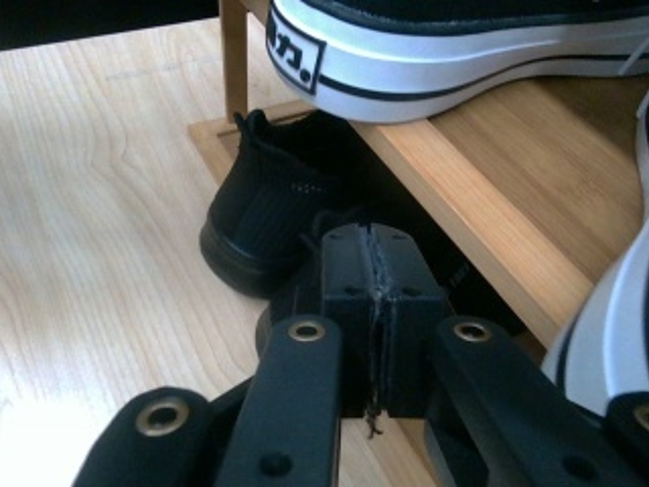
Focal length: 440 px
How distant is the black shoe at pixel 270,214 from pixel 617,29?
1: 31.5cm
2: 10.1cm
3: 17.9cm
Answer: 3
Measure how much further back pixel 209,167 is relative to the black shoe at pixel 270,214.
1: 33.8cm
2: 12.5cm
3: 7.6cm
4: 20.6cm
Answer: 2
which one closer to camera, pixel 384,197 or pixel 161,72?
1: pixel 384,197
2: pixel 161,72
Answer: 1
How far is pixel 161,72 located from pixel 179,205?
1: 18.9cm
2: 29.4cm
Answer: 1
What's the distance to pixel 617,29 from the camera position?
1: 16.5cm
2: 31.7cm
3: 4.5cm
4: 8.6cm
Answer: 1
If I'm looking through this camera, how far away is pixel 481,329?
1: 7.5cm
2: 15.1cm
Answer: 1
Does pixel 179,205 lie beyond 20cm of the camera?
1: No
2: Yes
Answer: 2
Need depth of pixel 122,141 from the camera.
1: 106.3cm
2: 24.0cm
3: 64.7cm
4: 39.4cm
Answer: 4
